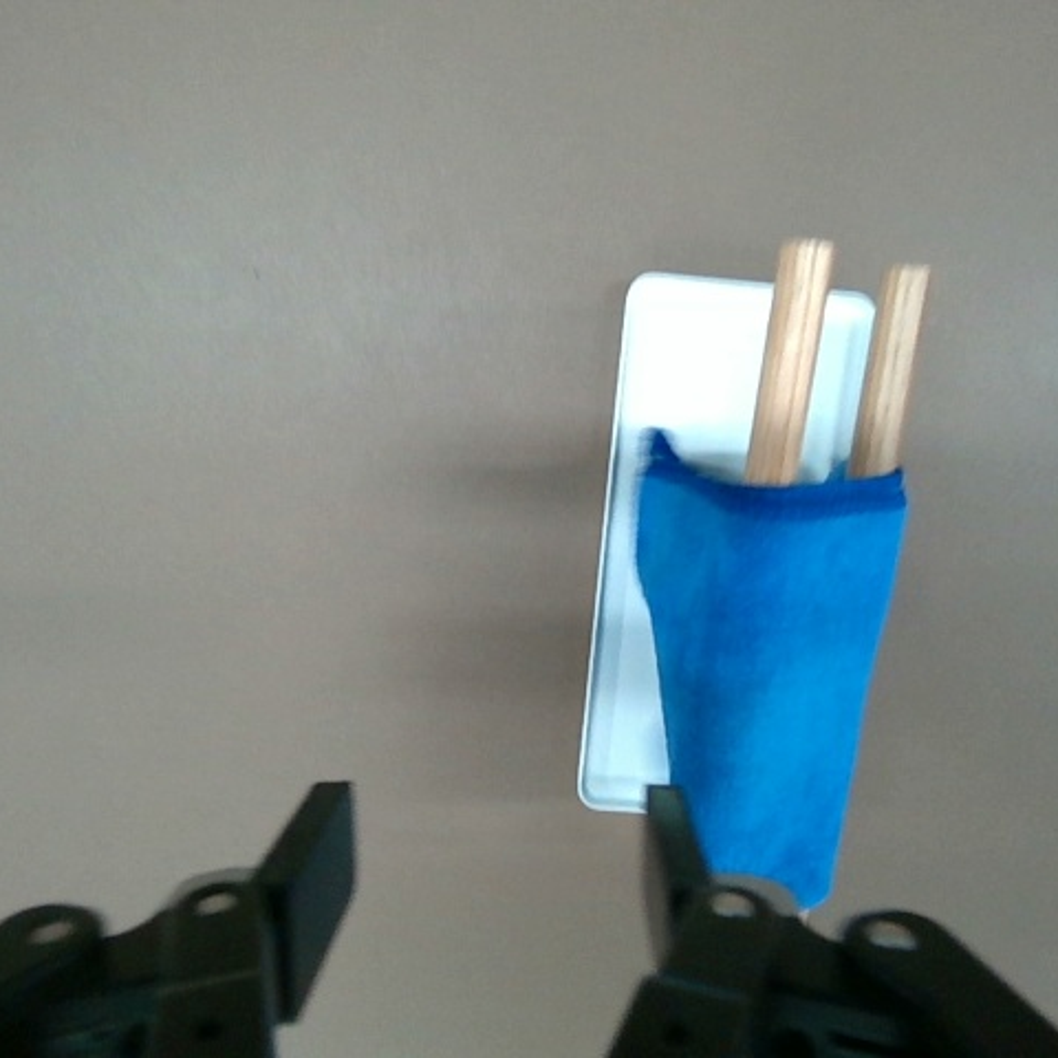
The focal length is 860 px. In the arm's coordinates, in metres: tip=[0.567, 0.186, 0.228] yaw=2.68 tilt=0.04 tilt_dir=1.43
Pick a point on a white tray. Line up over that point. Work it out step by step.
White tray: pixel (691, 340)
Going straight down, the gripper lands at: (520, 611)
Offset right in the picture ≈ 0.076 m
Offset up in the picture ≈ 0.118 m
Picture right, in the arm's axes = (cos(yaw), sin(yaw)) = (cos(2.68), sin(2.68)) = (-0.895, 0.445)
Picture up, in the arm's axes = (-sin(yaw), cos(yaw)) = (-0.445, -0.895)
Move = offset right × picture right + offset up × picture up = 0.076 × (-0.895, 0.445) + 0.118 × (-0.445, -0.895) = (-0.121, -0.072) m
New position = tip + move = (0.567, 0.186) + (-0.121, -0.072) = (0.446, 0.114) m
Distance to move = √((-0.121)² + (-0.072)²) = 0.141 m
Already lined up (within 0.02 m)? 0.141 ≥ 0.02, so no
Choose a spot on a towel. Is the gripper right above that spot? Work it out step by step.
Towel: pixel (765, 578)
Going straight down, the gripper lands at: (520, 611)
Offset right in the picture ≈ 0.078 m
Offset up in the picture ≈ 0.037 m
Picture right, in the arm's axes = (cos(yaw), sin(yaw)) = (cos(2.68), sin(2.68)) = (-0.895, 0.445)
Picture up, in the arm's axes = (-sin(yaw), cos(yaw)) = (-0.445, -0.895)
Move = offset right × picture right + offset up × picture up = 0.078 × (-0.895, 0.445) + 0.037 × (-0.445, -0.895) = (-0.086, 0.002) m
New position = tip + move = (0.567, 0.186) + (-0.086, 0.002) = (0.481, 0.188) m
Distance to move = √((-0.086)² + 0.002²) = 0.086 m
Lined up (within 0.02 m)? 0.086 ≥ 0.02, so no
